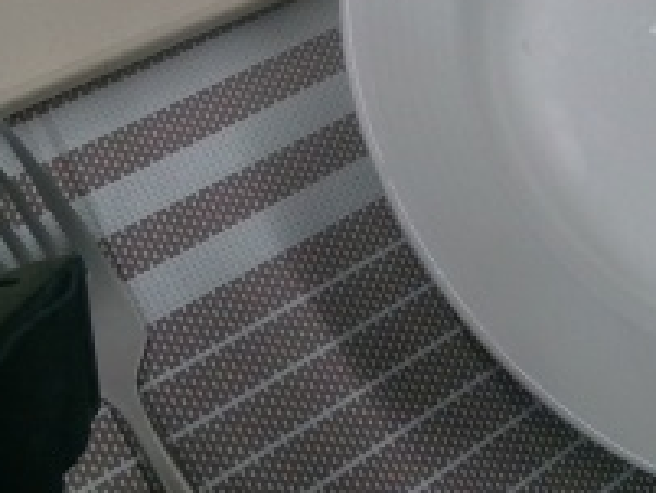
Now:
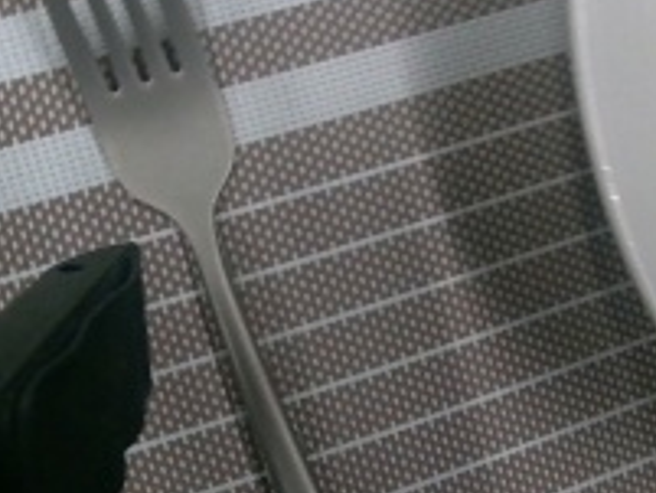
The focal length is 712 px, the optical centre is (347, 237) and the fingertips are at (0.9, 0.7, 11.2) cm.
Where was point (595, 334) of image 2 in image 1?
[494, 409]
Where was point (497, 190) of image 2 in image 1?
[375, 309]
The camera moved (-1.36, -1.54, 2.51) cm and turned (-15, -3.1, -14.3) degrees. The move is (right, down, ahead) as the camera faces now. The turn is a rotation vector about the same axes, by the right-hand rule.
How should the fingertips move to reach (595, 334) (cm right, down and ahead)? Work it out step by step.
Match in image 1: (494, 409)
Lens distortion: small
Corrected for the turn = (494, 409) rotated by (15, 3.1, 14.3) degrees = (505, 257)
Shift in x = 505 − 595 = -90 px
Pixels from centre = 505 − 347 = 158 px
Depth = (focal length × move right − pixels from centre × move ahead) ÷ shift = (712 × (-1.36) − 158 × 2.51) ÷ (-90) = (-968.32 − 396.58) ÷ (-90) = -1364.9 ÷ (-90) = 15.2 cm
Right of the camera = (x − centre x) × depth ÷ focal length = (595 − 347) × 15.2 ÷ 712 = 5.3 cm
Down from the camera = (y − centre y) × depth ÷ focal length = (334 − 237) × 15.2 ÷ 712 = 2.1 cm
Offset = (right, down, depth) − fingertips = (5.3, 2.1, 15.2) − (0.9, 0.7, 11.2) = (4.4, 1.4, 4.0) cm
Between the fingers? no
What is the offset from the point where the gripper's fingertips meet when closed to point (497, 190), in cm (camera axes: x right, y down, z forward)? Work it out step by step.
Match in image 1: (375, 309)
Lens distortion: small
Corrected for the turn = (375, 309) rotated by (15, 3.1, 14.3) degrees = (418, 133)
Shift in x = 418 − 497 = -79 px
Pixels from centre = 418 − 347 = 71 px
Depth = (focal length × move right − pixels from centre × move ahead) ÷ shift = (712 × (-1.36) − 71 × 2.51) ÷ (-79) = (-968.32 − 178.21) ÷ (-79) = -1146.53 ÷ (-79) = 14.5 cm
Right of the camera = (x − centre x) × depth ÷ focal length = (497 − 347) × 14.5 ÷ 712 = 3.1 cm
Down from the camera = (y − centre y) × depth ÷ focal length = (190 − 237) × 14.5 ÷ 712 = -1.0 cm
Offset = (right, down, depth) − fingertips = (3.1, -1.0, 14.5) − (0.9, 0.7, 11.2) = (2.2, -1.7, 3.3) cm
Between the fingers? no
